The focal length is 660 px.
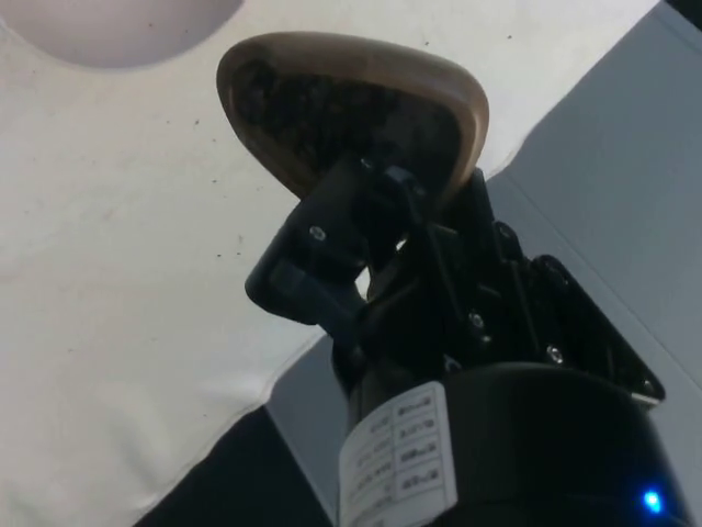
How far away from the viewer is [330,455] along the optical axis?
61.43 inches

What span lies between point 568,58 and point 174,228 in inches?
15.68

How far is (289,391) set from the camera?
1.639 m

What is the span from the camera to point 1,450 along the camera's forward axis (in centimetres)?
61.1

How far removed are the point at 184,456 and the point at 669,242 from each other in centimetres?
91.9

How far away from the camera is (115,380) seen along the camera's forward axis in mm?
630

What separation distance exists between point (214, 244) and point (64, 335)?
0.445 ft

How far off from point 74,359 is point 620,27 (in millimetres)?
583

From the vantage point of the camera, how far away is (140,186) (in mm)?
442

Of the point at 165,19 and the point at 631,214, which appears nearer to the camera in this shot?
the point at 165,19

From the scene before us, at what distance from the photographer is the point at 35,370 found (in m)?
0.542

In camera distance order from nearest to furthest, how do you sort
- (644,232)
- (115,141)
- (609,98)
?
(115,141)
(644,232)
(609,98)

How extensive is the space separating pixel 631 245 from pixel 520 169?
0.260 meters

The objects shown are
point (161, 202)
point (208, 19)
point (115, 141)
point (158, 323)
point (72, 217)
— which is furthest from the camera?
point (158, 323)

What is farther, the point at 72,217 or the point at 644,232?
the point at 644,232

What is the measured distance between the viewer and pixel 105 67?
11.35 inches

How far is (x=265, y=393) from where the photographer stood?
2.896 ft

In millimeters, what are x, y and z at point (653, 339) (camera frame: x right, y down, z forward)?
(547, 118, 1228)

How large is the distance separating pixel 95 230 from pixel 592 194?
1.069m

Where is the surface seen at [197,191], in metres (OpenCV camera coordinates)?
(-0.111, -0.060, 0.479)

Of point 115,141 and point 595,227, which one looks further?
point 595,227

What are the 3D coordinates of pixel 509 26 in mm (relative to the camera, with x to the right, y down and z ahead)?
(125, -199, 538)

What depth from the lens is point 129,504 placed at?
927mm
